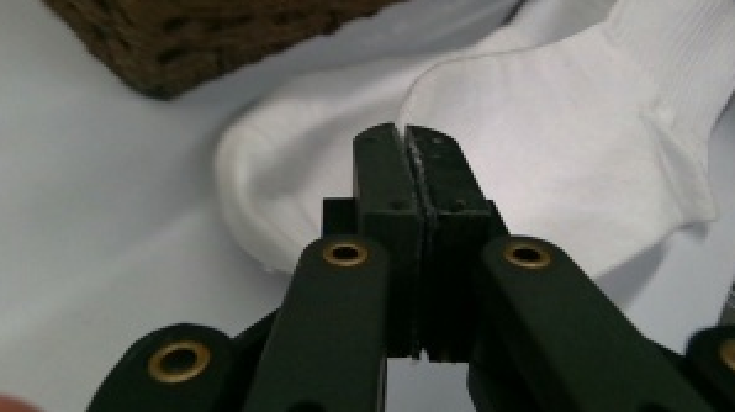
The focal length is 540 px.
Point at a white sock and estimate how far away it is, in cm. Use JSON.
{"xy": [588, 168], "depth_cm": 19.6}
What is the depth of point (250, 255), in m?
0.15
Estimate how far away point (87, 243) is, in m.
0.14
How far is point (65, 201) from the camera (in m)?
0.14
